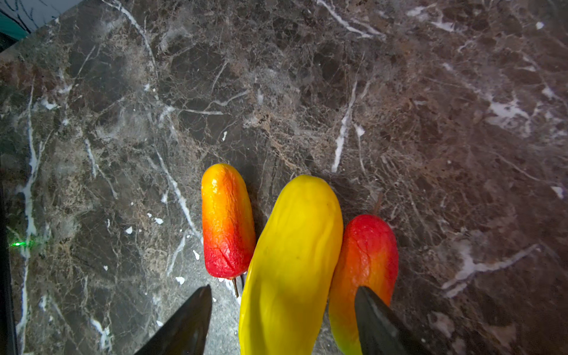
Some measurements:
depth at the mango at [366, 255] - 120 millimetres
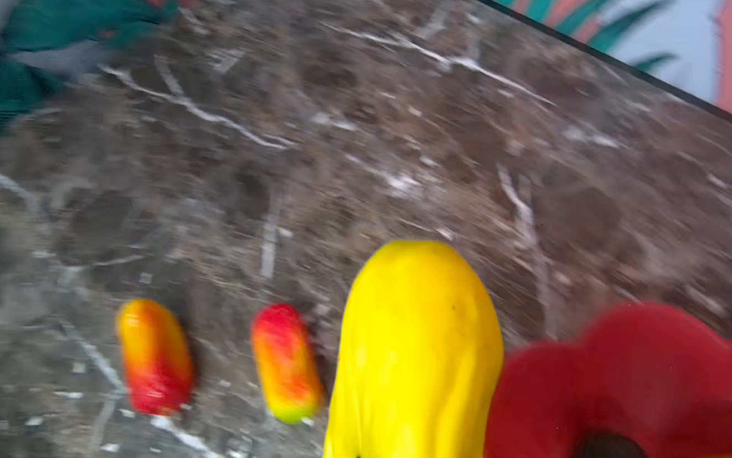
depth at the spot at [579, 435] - 212 millimetres
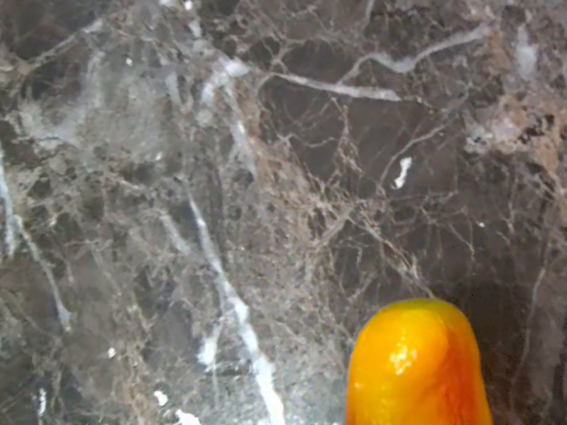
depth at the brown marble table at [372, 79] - 150 millimetres
